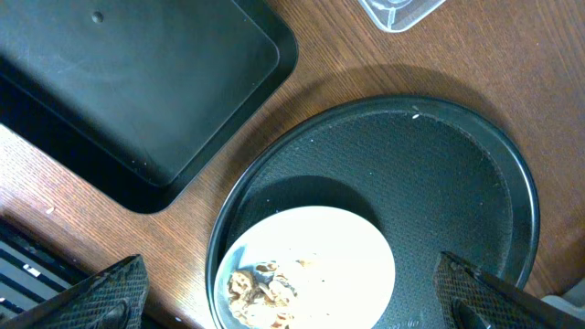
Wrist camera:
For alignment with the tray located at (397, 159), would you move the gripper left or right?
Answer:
Right.
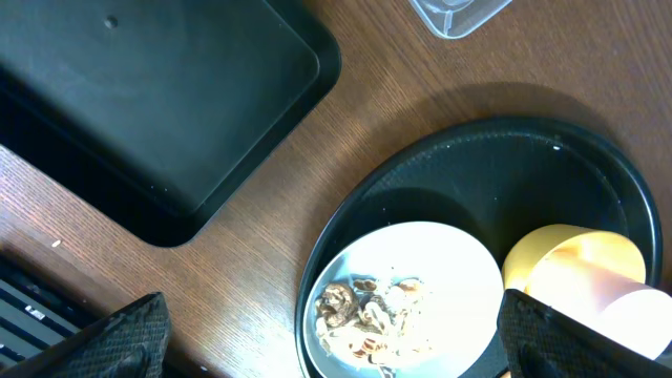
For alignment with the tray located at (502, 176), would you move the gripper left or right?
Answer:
Right.
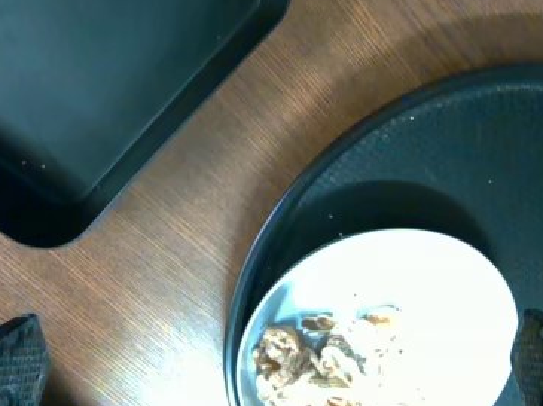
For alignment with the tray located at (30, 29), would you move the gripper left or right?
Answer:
Left.
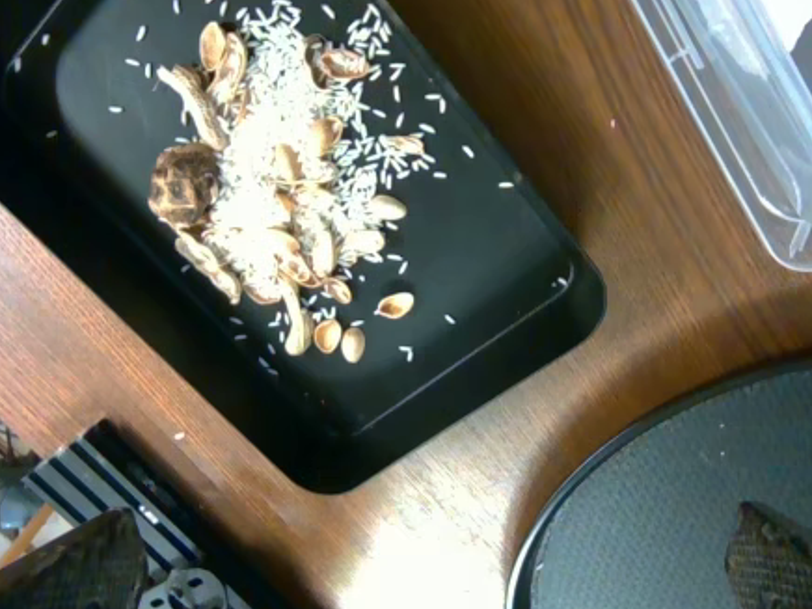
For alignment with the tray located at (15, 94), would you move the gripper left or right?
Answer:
Left.
